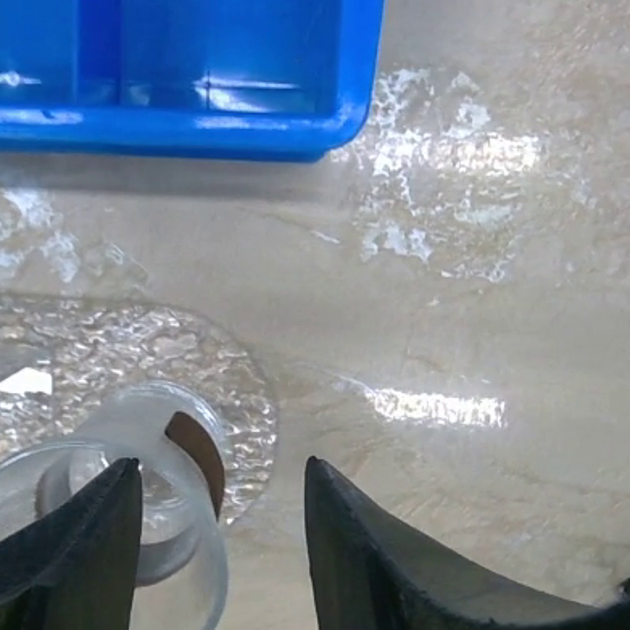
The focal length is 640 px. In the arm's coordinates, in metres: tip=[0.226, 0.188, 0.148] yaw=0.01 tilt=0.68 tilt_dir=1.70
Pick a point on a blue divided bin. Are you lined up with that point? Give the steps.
Blue divided bin: pixel (211, 79)
Where the gripper would land if it went straight down: (254, 375)
Error right in the picture ≈ -0.018 m
Error up in the picture ≈ 0.121 m
Picture right, in the arm's axes = (cos(yaw), sin(yaw)) = (cos(0.01), sin(0.01)) = (1.000, 0.010)
Picture up, in the arm's axes = (-sin(yaw), cos(yaw)) = (-0.010, 1.000)
Move = error right × picture right + error up × picture up = -0.018 × (1.000, 0.010) + 0.121 × (-0.010, 1.000) = (-0.019, 0.121) m
Target = tip + move = (0.226, 0.188) + (-0.019, 0.121) = (0.207, 0.309) m
Distance to move = √((-0.019)² + 0.121²) = 0.122 m
Lined up (within 0.02 m)? 0.122 ≥ 0.02, so no
